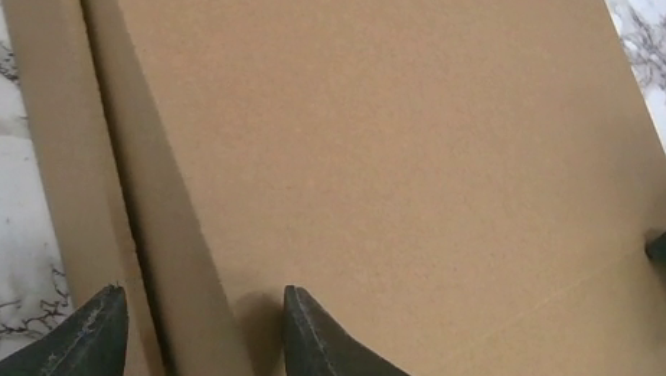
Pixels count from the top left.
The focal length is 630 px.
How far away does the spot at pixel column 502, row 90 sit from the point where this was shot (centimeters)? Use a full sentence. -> The spot at pixel column 502, row 90 is at a depth of 23.7 centimeters.
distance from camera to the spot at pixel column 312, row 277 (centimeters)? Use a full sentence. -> The estimated depth of the spot at pixel column 312, row 277 from the camera is 16.2 centimeters.
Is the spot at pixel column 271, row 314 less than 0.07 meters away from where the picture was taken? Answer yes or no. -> No.
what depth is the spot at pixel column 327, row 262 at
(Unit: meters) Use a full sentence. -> The distance between the lens and the spot at pixel column 327, row 262 is 0.167 meters.
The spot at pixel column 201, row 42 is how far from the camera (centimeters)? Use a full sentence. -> The depth of the spot at pixel column 201, row 42 is 16.4 centimeters.
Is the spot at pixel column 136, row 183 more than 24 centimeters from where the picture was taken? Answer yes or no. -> No.
